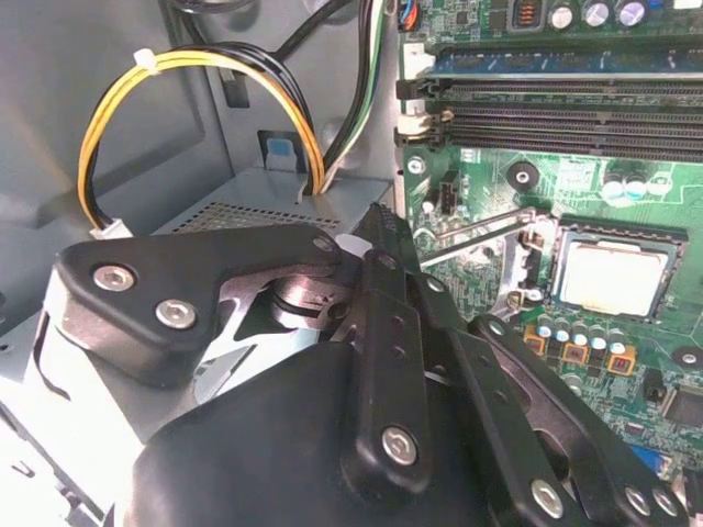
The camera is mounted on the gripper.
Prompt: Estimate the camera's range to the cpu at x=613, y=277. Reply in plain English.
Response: I'd say 0.169 m.

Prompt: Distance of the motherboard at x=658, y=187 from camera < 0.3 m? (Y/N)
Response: Y

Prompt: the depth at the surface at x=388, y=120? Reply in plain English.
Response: Depth: 0.192 m.

